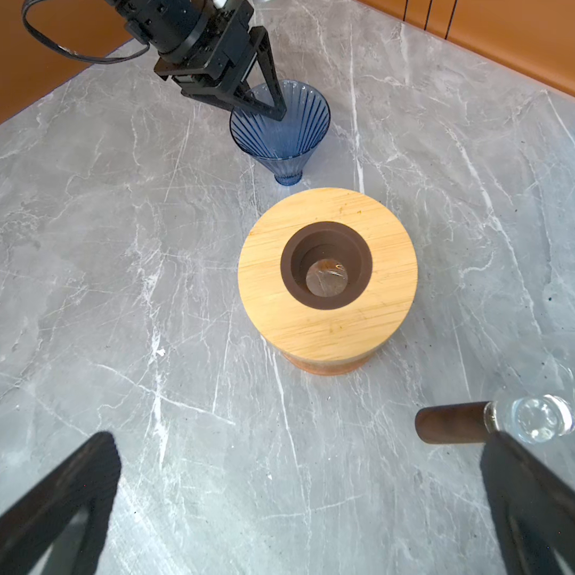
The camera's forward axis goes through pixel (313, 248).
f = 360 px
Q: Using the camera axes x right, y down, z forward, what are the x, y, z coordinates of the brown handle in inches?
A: [3.5, 4.2, 8.8]
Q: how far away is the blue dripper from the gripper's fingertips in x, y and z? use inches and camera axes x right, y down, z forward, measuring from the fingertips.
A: [-1.1, -5.9, 11.2]
